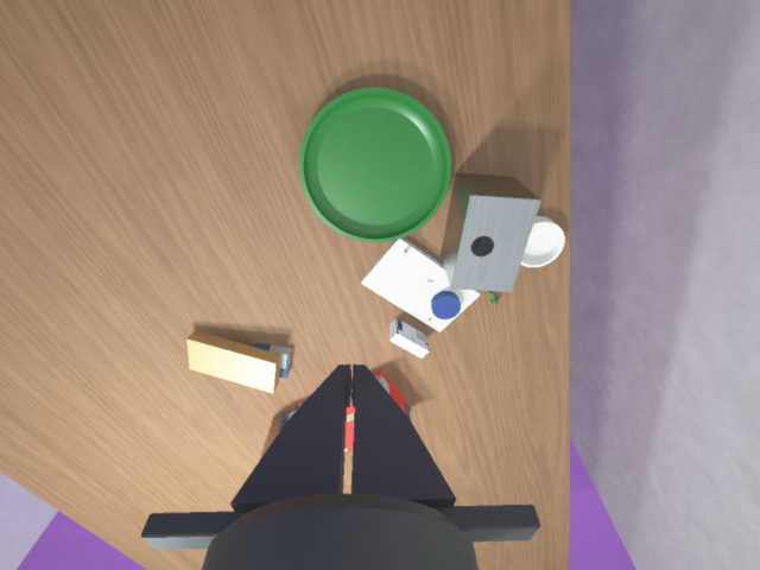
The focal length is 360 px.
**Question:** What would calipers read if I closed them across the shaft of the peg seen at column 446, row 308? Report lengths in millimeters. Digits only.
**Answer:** 35

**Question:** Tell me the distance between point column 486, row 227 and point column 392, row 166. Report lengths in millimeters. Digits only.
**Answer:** 113

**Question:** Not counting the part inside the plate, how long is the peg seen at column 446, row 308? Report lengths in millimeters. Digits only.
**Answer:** 11

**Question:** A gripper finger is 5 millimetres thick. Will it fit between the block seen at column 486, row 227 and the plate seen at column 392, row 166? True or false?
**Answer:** true

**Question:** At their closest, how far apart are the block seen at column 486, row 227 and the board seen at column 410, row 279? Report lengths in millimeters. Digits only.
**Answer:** 8

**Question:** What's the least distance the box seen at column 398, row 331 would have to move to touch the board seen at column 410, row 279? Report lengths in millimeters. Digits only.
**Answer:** 19

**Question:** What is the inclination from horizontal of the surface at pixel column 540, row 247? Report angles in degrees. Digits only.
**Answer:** 0

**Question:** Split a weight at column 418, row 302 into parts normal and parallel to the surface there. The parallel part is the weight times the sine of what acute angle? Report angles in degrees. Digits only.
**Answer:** 0

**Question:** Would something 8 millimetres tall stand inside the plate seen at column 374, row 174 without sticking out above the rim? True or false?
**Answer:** true

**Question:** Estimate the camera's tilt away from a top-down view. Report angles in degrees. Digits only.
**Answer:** 32

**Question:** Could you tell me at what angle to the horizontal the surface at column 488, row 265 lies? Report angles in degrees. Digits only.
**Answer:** 0

